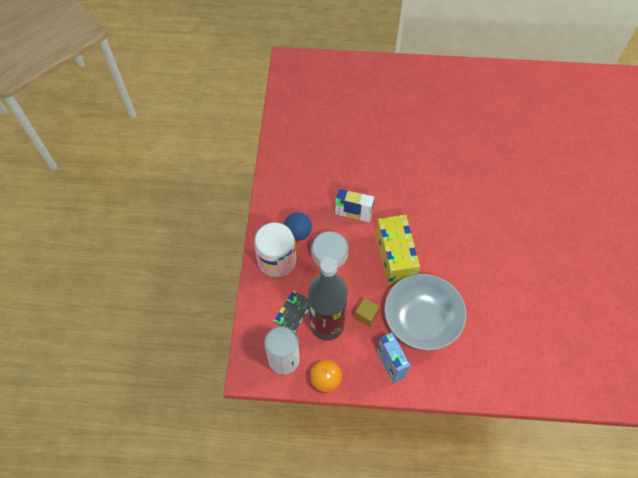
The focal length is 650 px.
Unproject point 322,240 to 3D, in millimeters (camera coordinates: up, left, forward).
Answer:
(-5, -8, 1476)

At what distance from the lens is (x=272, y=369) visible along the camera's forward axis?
4.469ft

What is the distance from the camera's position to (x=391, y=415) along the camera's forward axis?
6.917 ft

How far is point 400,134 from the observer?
5.444 feet

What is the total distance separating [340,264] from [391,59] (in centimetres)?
64.9

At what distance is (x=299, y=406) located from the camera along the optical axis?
6.962 feet

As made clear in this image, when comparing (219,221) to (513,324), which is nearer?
(513,324)

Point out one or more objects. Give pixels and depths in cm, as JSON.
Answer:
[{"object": "can", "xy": [329, 248], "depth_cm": 146.8}, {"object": "box", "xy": [354, 205], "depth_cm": 148.8}, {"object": "bowl", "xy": [425, 311], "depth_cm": 142.8}]

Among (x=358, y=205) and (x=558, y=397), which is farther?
(x=358, y=205)

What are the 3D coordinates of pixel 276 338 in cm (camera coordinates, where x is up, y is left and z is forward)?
(-19.7, 8.4, 127.6)

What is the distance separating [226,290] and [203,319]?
0.13 m

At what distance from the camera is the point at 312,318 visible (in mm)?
1329

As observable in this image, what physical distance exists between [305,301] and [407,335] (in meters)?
0.24

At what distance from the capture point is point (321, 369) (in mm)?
1313

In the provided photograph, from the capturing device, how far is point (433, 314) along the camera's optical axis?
4.678 feet

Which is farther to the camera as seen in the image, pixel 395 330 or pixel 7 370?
pixel 7 370

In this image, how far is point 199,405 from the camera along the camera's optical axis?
6.967 feet

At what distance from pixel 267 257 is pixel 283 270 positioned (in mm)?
66
